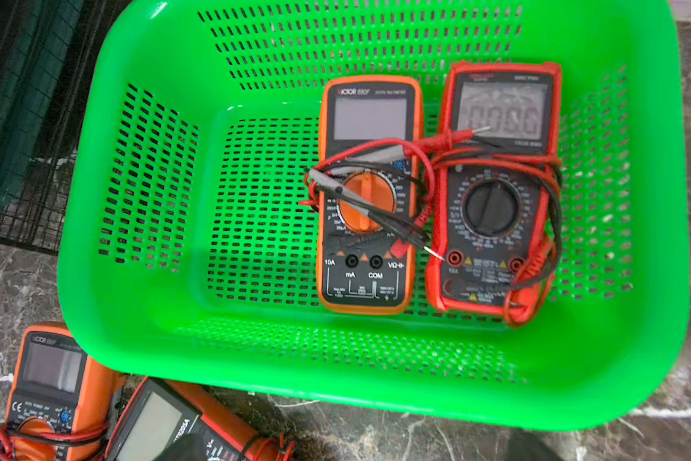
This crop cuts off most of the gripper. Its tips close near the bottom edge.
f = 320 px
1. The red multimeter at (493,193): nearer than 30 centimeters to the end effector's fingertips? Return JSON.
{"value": true}
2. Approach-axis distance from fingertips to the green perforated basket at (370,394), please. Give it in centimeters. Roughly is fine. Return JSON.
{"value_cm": 7}
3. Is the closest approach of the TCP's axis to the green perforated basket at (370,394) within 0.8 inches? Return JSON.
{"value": false}
